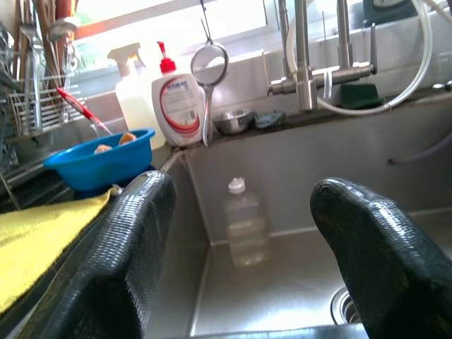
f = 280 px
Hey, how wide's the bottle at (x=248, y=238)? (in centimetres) 7.3 cm
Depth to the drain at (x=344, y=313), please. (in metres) 0.396 m
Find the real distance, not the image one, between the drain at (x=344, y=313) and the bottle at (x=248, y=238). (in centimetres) 19.1 cm
